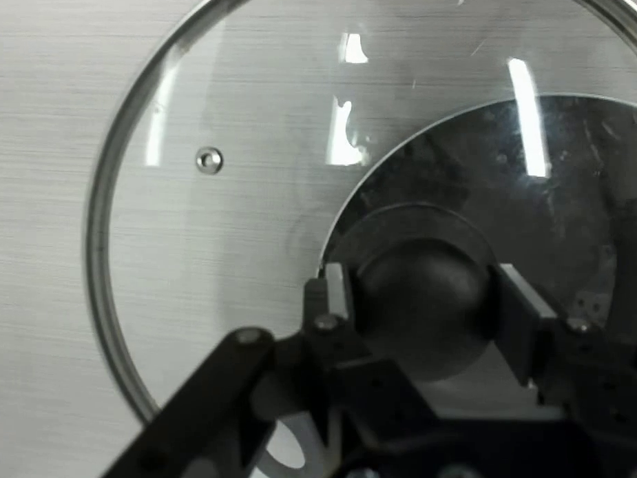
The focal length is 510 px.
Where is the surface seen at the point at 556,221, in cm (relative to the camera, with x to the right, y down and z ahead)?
(9.4, -0.7, 19.9)

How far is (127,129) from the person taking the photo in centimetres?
19.6

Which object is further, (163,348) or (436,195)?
(163,348)

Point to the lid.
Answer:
(268, 217)

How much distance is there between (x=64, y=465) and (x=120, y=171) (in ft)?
1.47

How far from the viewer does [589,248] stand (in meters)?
0.20

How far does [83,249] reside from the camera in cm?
20.3

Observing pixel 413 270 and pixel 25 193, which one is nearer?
pixel 413 270

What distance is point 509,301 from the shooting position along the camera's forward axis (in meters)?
0.15

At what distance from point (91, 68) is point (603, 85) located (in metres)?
0.36

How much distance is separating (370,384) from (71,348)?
1.504 ft

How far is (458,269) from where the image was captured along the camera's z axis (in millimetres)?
151

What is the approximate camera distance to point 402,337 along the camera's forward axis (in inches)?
5.98

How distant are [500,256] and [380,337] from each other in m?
0.08

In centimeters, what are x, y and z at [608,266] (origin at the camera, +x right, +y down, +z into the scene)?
(11.6, 1.1, 20.1)

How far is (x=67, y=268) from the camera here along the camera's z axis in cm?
45.5

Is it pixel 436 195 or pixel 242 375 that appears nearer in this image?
pixel 242 375

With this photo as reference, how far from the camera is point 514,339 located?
0.14m
